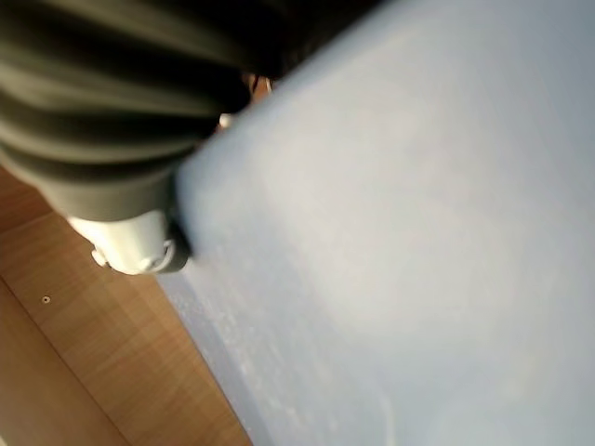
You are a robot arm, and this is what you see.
distance from camera to the point at (173, 234) = 9 centimeters
the point at (455, 405) z-depth = 6 centimeters
depth reading for the point at (108, 218) = 7 centimeters
